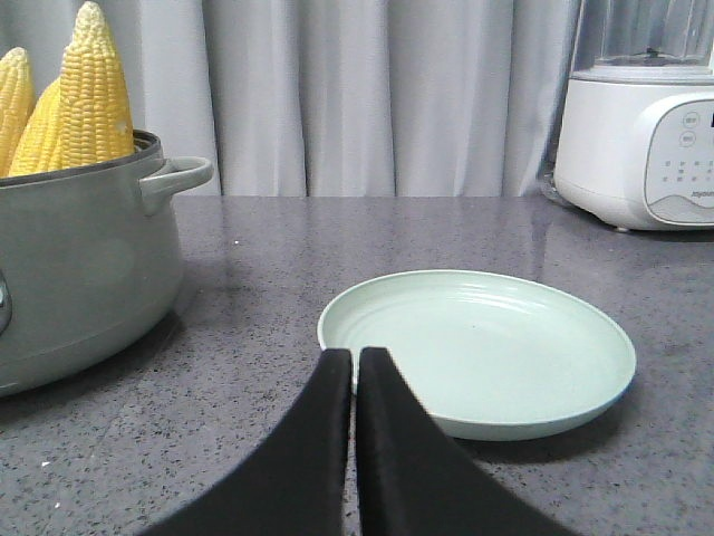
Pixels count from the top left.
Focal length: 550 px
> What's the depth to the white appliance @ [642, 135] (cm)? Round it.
58 centimeters
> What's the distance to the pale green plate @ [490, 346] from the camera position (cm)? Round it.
38 centimeters
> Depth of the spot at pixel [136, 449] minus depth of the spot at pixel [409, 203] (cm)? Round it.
-47 centimeters
